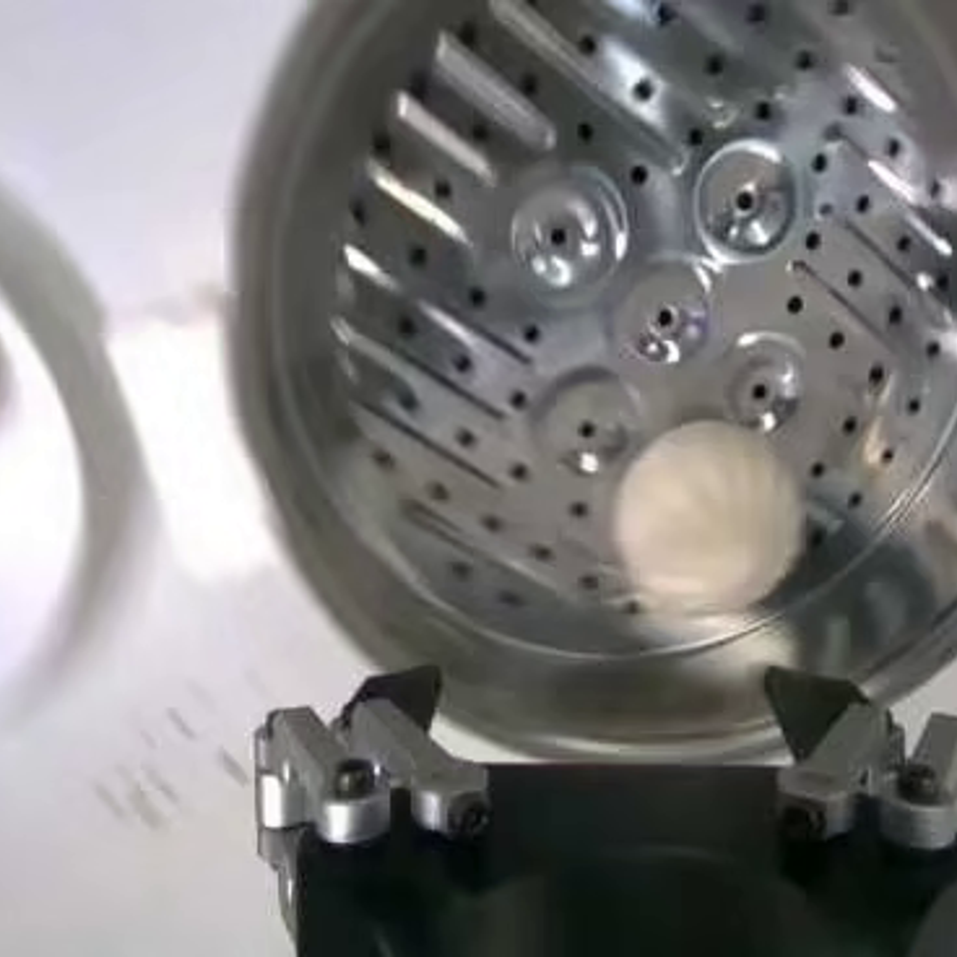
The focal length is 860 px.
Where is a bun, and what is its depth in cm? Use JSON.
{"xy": [706, 513], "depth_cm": 32.1}
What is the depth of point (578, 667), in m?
0.332
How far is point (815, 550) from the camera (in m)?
0.370
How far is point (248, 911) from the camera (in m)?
0.532
